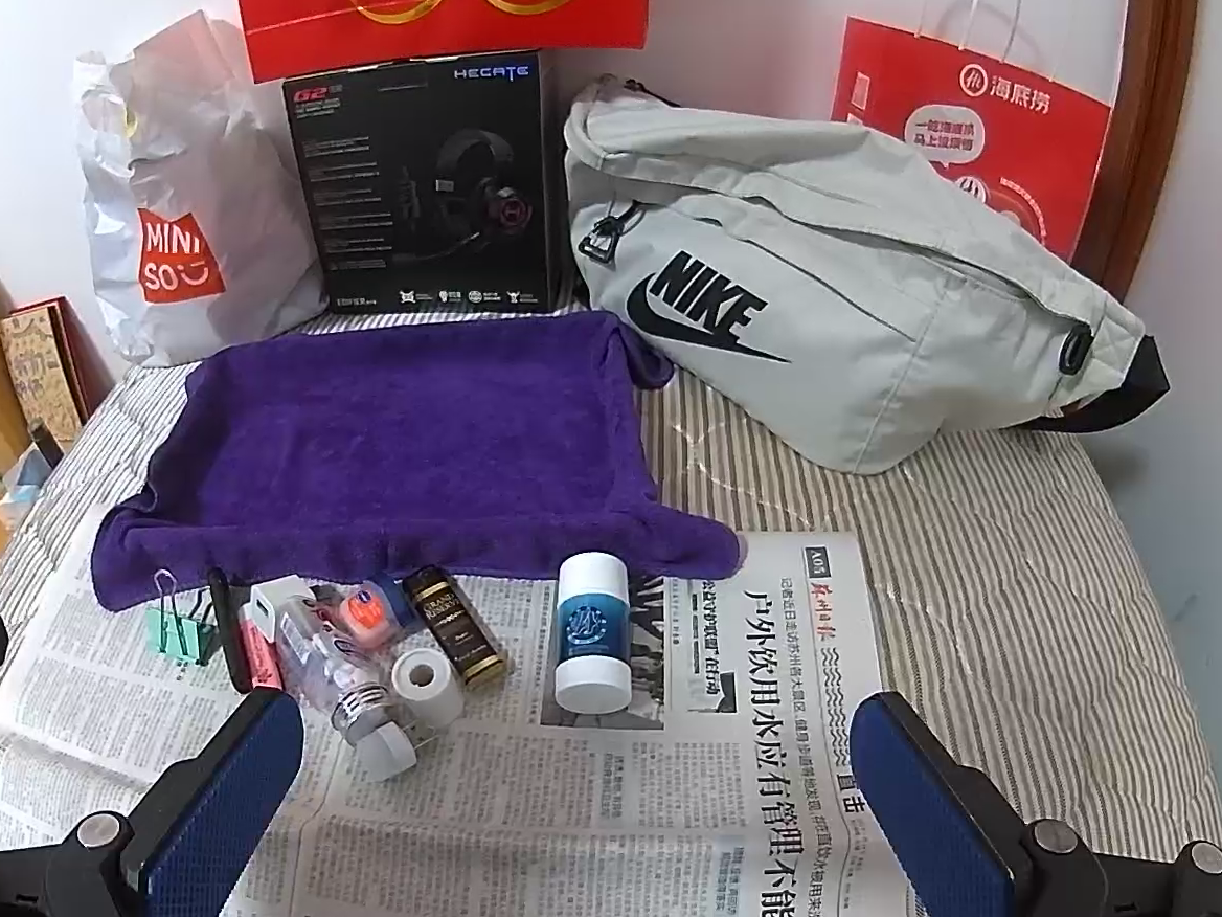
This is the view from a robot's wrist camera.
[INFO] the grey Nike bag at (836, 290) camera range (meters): 0.343
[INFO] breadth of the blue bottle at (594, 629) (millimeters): 35
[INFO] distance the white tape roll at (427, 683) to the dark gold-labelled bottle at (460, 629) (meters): 0.038
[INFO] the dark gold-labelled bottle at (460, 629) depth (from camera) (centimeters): 32.6
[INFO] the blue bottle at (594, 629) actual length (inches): 3.2
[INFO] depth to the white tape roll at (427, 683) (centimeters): 29.7
